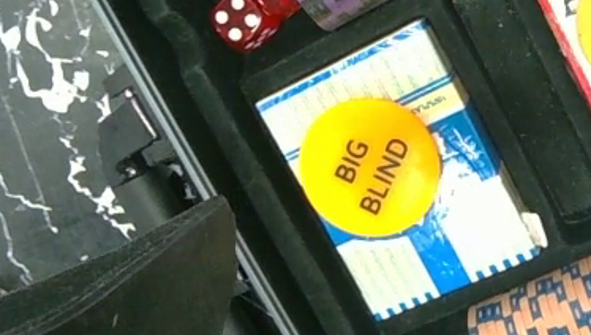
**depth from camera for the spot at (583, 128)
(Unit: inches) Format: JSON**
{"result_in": 8.7}

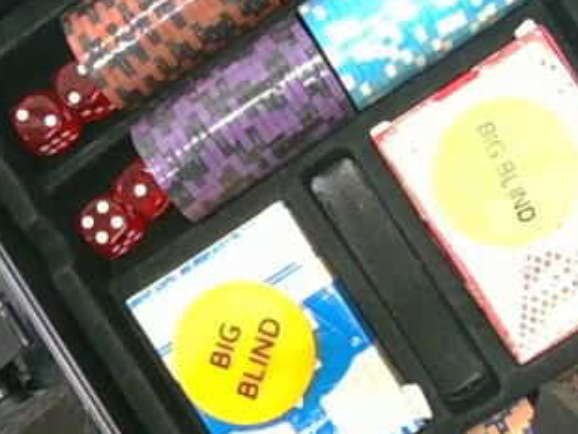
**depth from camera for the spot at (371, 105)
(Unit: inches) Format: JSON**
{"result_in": 10.9}

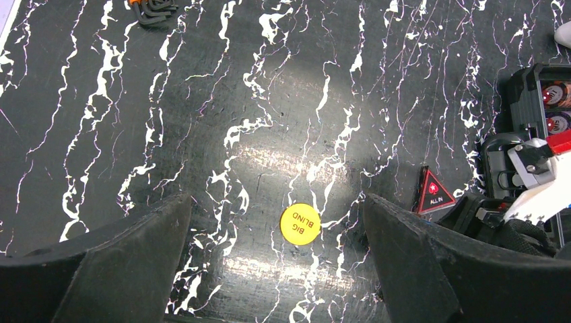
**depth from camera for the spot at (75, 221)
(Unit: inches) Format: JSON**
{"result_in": 11.7}

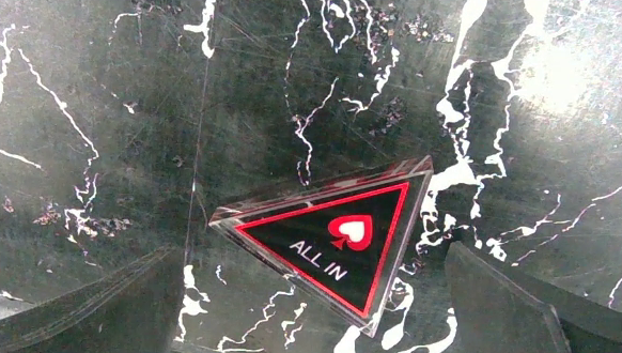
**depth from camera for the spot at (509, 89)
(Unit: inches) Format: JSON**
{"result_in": 4.8}

